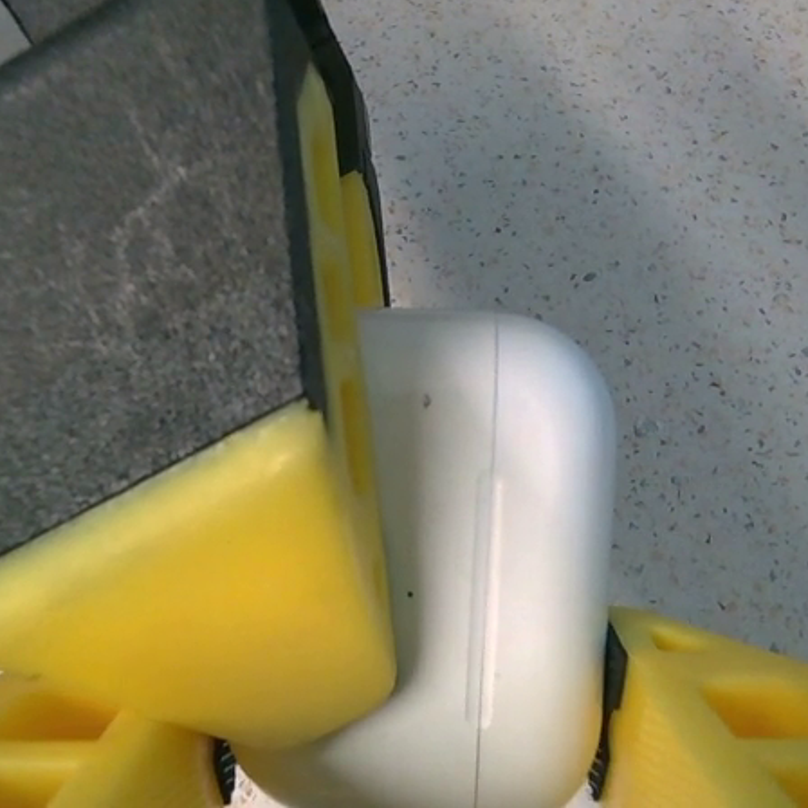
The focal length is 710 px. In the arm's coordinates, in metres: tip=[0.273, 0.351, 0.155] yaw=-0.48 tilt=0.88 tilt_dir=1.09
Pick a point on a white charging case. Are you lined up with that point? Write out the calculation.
White charging case: at (491, 410)
Where the gripper would land if it went straight down: (409, 644)
Gap right in the image ~ 0.008 m
Gap up in the image ~ 0.021 m
Image right, in the arm's axes = (cos(yaw), sin(yaw)) = (cos(-0.48), sin(-0.48)) = (0.887, -0.462)
Image up, in the arm's axes = (-sin(yaw), cos(yaw)) = (0.462, 0.887)
Move = gap right * image right + gap up * image up = 0.008 * (0.887, -0.462) + 0.021 * (0.462, 0.887) = (0.017, 0.015) m
Goal = tip + move = (0.273, 0.351) + (0.017, 0.015) = (0.290, 0.366) m
Distance to move = sqrt(0.017**2 + 0.015**2) = 0.023 m
Lined up (within 0.02 m)? 0.023 >= 0.02, so no
